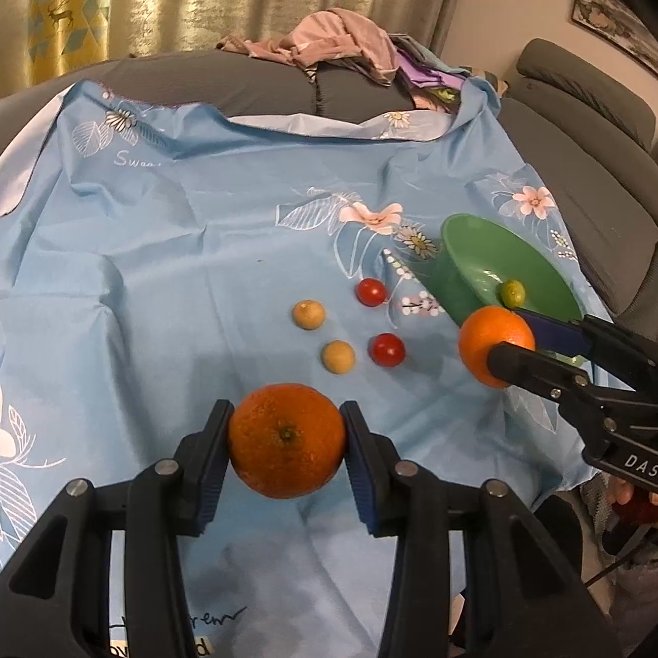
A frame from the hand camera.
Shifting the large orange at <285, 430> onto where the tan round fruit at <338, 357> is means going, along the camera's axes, 3.9 centimetres to the right, 0.9 centimetres up and 14.9 centimetres forward.
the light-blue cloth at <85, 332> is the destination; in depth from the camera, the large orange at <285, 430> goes farther
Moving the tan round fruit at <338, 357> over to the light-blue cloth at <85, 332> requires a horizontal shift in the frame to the left.
